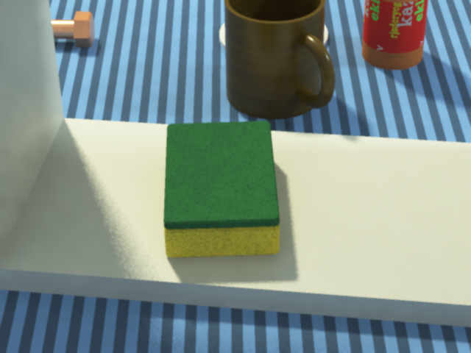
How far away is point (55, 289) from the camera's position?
2.175 feet

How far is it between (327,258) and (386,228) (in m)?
0.047

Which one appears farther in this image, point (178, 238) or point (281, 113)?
point (281, 113)

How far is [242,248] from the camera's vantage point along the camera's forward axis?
2.162 feet

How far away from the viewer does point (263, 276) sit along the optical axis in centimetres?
64.9

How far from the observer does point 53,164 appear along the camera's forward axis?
29.26 inches

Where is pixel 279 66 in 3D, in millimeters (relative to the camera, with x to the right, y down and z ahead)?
(31, -78, 786)

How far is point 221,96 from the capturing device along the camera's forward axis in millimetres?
839

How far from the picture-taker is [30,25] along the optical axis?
697 mm

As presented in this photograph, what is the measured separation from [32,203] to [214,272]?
0.137 m

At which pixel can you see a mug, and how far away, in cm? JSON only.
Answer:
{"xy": [277, 57], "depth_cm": 78.2}

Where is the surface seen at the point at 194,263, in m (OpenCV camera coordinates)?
(-0.024, 0.052, 0.660)

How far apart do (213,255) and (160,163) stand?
105 millimetres

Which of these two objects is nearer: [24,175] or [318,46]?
[24,175]

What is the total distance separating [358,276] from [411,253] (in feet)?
0.127

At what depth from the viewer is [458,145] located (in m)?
0.753

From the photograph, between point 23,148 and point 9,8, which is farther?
point 23,148

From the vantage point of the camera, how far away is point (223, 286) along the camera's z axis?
64.4 centimetres
